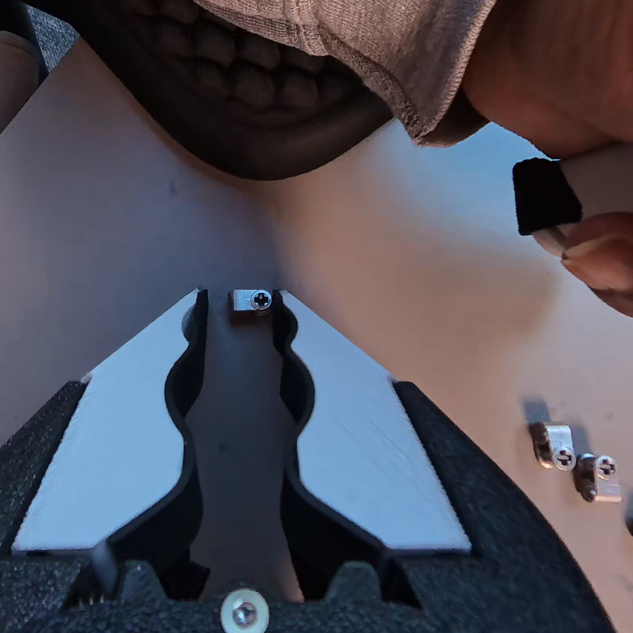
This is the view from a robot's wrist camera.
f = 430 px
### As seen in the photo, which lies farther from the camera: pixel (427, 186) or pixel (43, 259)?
Pixel (427, 186) sits farther back.

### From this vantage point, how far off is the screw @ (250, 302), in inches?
It's 5.8in away.

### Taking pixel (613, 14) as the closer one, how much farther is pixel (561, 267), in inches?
3.8in behind.

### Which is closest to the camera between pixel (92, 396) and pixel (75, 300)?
Going with pixel (92, 396).

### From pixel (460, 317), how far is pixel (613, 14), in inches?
Roughly 3.9in.

